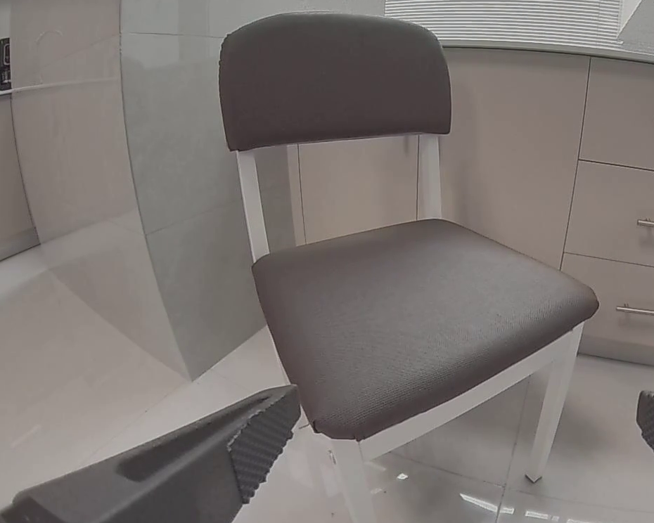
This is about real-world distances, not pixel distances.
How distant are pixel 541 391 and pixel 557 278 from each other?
0.496m

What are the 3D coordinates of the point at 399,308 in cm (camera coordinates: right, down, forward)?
(8.0, 5.4, 41.0)

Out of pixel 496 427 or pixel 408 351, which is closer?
pixel 408 351

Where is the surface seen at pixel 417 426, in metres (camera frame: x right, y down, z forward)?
(0.081, 0.167, 0.346)

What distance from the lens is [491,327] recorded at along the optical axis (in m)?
0.353

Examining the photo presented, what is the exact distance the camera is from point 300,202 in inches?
44.14

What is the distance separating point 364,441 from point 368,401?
0.191 feet

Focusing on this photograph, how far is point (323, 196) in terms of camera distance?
1.061 metres

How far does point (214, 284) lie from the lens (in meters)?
0.986

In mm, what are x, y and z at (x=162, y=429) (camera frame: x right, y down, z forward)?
(-404, 389, 846)

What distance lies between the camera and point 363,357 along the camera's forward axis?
34.5cm

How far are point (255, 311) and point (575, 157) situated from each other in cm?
96.3

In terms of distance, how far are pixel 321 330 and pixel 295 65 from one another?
375 mm

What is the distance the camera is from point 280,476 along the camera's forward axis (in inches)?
28.07

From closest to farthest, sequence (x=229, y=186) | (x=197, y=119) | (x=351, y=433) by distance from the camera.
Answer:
1. (x=351, y=433)
2. (x=197, y=119)
3. (x=229, y=186)

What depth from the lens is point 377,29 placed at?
20.65 inches

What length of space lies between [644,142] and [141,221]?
3.479 feet

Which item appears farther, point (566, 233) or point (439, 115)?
point (566, 233)

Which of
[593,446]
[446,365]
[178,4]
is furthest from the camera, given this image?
[178,4]

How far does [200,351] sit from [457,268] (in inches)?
29.75

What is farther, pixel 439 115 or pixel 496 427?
pixel 496 427

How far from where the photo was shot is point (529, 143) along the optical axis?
666 millimetres

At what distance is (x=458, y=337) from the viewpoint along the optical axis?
1.150 feet
